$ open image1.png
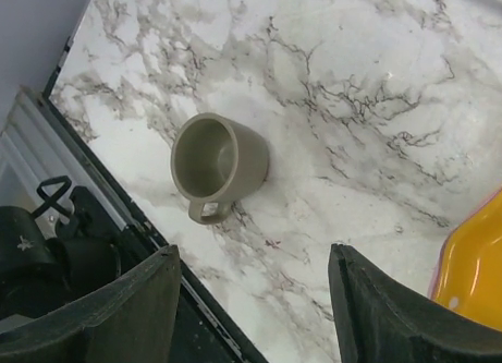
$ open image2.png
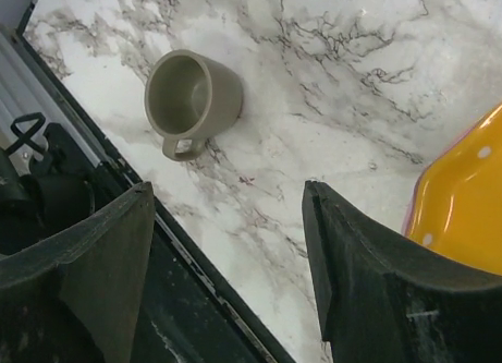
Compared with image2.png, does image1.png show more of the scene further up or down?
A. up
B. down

A.

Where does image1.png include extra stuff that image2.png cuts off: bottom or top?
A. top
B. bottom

A.

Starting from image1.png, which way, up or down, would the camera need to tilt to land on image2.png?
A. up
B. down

B.

